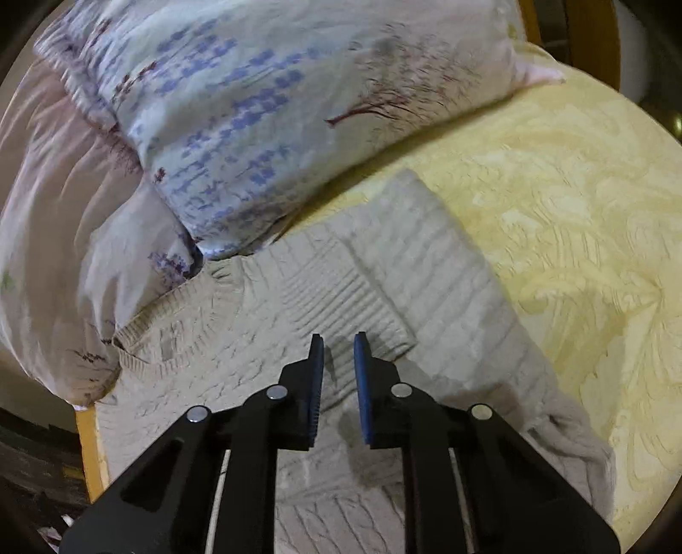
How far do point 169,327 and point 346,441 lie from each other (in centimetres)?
20.7

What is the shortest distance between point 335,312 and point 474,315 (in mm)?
75

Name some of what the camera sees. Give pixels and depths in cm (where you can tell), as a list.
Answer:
- sweater [383, 290]: 14.0 cm
- pale yellow field [575, 222]
- sleeve cuff [353, 293]: 14.6 cm

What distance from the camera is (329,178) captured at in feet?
0.632

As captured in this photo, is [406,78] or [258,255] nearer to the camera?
[406,78]

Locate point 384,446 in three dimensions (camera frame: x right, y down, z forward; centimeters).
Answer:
(1.4, 5.0, 6.6)

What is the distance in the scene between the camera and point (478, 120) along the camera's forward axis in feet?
0.552

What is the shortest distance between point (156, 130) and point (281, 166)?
0.322 ft

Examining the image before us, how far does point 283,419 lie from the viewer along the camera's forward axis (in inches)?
2.73

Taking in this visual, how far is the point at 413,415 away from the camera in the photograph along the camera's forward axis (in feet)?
0.214

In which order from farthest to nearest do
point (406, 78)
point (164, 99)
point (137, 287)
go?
point (137, 287)
point (406, 78)
point (164, 99)

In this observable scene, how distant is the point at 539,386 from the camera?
79 millimetres

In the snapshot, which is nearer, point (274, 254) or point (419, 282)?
point (419, 282)

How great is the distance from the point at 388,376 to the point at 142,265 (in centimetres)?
23.3

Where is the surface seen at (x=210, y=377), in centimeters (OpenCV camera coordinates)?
(-9.7, 7.5, 17.3)

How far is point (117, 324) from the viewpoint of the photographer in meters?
0.213

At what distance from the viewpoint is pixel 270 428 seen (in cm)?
6.4

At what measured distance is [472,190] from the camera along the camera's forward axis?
148 mm
